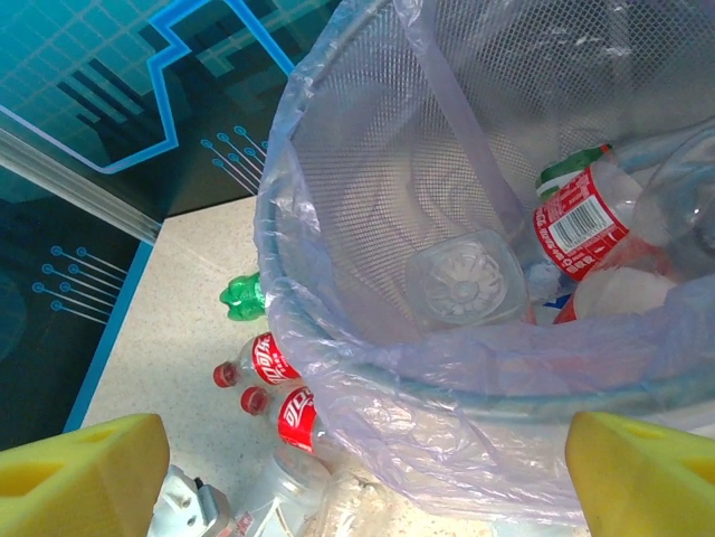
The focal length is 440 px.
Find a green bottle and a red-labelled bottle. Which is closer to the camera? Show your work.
Green bottle: pixel (244, 297), depth ≈ 56.5 cm
Red-labelled bottle: pixel (261, 364), depth ≈ 48.9 cm
Compare the depths: 48.9 < 56.5
Closer to the camera: red-labelled bottle
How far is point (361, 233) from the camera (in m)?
0.280
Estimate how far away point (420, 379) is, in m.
0.137
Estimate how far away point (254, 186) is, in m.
0.739
